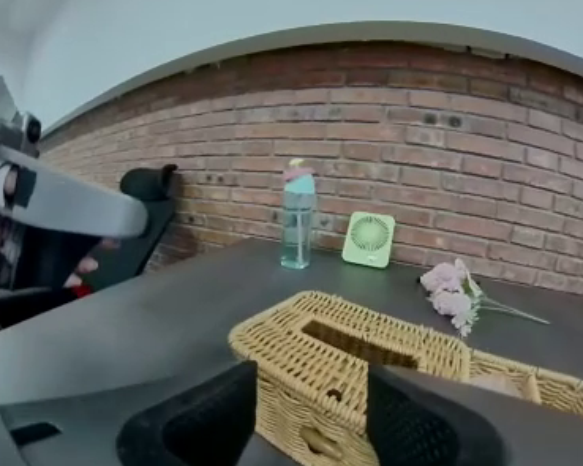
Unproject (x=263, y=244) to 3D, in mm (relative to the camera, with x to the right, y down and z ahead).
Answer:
(-100, 38, 832)

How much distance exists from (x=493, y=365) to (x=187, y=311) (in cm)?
42.3

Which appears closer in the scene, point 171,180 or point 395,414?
point 395,414

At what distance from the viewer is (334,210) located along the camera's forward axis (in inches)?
30.15

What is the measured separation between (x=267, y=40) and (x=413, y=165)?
0.602m

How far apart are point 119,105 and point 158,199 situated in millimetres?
821

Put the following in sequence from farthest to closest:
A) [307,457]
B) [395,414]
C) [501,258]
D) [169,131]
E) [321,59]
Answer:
[169,131] → [321,59] → [501,258] → [307,457] → [395,414]

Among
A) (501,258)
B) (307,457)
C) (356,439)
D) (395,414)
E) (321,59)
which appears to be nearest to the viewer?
(395,414)

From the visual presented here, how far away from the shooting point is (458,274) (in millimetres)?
394

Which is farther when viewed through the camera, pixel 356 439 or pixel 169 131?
pixel 169 131

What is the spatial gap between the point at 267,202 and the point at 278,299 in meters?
0.484

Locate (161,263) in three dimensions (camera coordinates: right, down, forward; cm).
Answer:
(-68.5, 15.0, 118.9)

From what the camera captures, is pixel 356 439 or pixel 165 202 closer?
pixel 356 439

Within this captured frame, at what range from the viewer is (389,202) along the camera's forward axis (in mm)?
689

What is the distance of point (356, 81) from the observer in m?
0.667

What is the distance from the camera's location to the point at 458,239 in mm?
616

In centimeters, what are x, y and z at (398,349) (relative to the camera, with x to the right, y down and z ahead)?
(8.5, 9.3, 16.5)

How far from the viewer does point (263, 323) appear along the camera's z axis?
0.670ft

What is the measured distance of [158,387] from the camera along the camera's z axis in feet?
0.201

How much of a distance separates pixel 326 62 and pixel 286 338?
0.830 meters

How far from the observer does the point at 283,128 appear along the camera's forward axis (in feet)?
2.602

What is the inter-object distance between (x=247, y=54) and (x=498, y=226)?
1.043 metres

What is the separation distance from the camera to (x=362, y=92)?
2.185ft
